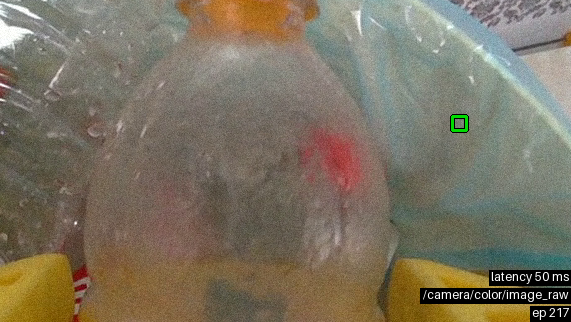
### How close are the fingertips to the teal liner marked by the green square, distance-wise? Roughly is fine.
8 cm

